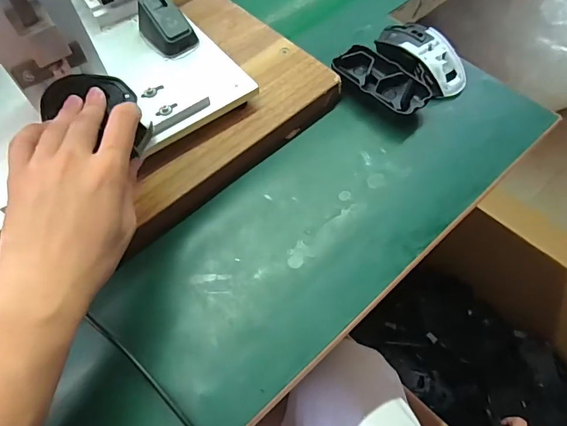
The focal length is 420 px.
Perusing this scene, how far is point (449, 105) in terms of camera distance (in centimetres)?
47.0

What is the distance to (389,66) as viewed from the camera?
1.543 ft

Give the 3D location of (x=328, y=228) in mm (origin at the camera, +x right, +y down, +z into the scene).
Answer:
(42, 15, 396)

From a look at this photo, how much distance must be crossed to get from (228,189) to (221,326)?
0.134 metres

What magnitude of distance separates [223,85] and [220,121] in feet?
0.114

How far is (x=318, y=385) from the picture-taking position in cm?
47.3

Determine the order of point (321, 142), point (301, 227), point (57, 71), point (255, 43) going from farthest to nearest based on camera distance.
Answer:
point (255, 43), point (321, 142), point (301, 227), point (57, 71)

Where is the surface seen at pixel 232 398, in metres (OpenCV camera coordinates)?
(-0.040, 0.145, 0.329)

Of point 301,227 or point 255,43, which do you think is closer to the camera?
point 301,227

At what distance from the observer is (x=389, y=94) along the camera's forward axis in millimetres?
466

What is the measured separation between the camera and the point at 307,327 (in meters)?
0.353

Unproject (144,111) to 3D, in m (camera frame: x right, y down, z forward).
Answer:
(-0.129, -0.094, 0.389)

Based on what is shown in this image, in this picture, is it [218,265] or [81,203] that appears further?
[218,265]

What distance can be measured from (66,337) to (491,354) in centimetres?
82.9

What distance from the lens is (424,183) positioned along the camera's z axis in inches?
16.45

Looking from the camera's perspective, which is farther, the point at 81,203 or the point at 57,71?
the point at 57,71

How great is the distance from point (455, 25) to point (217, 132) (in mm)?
833

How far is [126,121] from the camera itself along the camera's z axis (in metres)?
0.293

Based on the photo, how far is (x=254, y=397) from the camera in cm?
32.7

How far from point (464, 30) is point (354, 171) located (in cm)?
77.3

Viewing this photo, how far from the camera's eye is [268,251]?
38.7 centimetres

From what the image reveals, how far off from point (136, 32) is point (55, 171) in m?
0.268

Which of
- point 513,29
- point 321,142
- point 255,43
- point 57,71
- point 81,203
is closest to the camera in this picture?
point 81,203
